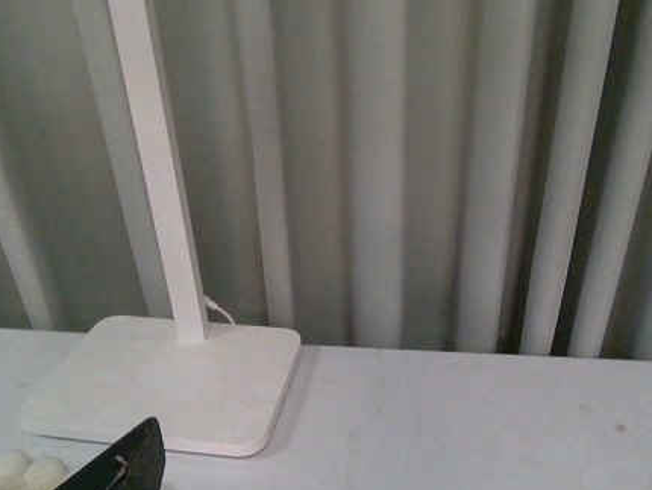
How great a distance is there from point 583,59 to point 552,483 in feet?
1.075

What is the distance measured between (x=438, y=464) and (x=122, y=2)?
41.5cm

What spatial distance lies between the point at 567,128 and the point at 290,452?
1.152 ft

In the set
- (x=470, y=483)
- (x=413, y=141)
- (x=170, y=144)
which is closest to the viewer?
(x=470, y=483)

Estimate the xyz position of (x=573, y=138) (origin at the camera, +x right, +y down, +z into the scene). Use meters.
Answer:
(0.206, -0.088, 0.502)

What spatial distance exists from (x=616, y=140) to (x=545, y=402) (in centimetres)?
23.5

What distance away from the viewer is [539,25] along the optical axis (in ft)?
1.628

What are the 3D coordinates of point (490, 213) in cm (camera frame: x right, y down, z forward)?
(15.2, -2.9, 55.9)

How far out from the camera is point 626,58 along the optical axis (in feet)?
1.598

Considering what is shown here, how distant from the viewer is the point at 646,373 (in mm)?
557

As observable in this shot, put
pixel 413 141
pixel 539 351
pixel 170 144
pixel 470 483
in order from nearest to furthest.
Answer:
pixel 470 483 → pixel 170 144 → pixel 413 141 → pixel 539 351

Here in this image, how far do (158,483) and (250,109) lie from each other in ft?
1.619

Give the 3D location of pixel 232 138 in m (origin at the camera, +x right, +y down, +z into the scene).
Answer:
(-0.089, -0.101, 0.595)

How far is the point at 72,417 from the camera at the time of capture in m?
0.504

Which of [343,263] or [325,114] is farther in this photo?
[343,263]

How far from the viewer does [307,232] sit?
24.66 inches

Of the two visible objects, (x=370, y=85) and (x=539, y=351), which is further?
(x=539, y=351)

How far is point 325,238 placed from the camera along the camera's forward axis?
626 millimetres

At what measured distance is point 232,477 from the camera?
45.7cm

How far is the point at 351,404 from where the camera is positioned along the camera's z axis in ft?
1.750

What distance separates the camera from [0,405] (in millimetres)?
551

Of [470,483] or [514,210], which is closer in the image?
[470,483]

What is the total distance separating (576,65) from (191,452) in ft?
1.429
